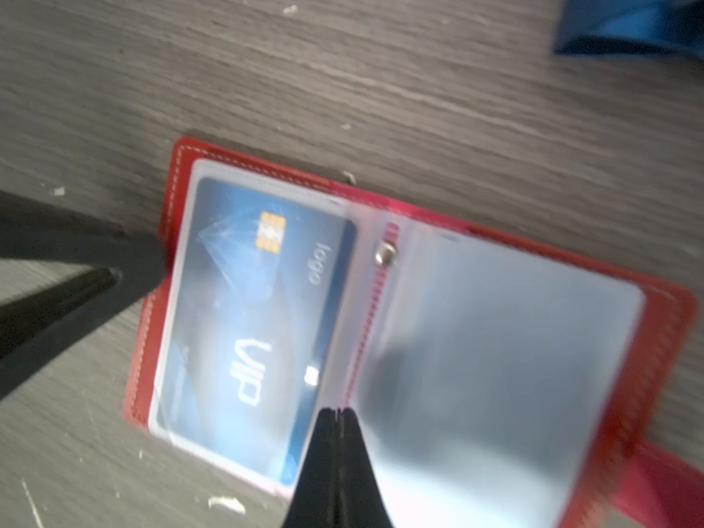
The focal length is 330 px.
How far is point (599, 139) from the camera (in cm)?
8.7
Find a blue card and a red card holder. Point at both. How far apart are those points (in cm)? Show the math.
Blue card: at (266, 260), depth ≈ 10.7 cm
Red card holder: at (630, 475), depth ≈ 9.3 cm
Offset across the image ≈ 11.9 cm
Depth offset = 10.7 − 9.3 = 1.4 cm
Straight-line distance = √(offset across the image² + depth offset²) = √(11.9² + 1.4²) = 12.0 cm
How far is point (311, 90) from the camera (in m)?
0.103
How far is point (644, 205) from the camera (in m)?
0.087
